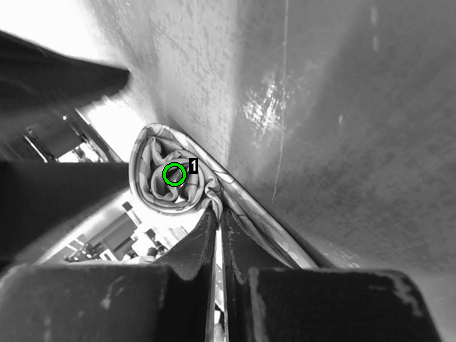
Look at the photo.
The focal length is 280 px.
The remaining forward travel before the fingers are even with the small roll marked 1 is 9 millimeters.
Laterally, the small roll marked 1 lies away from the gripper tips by 23 millimeters to the left.
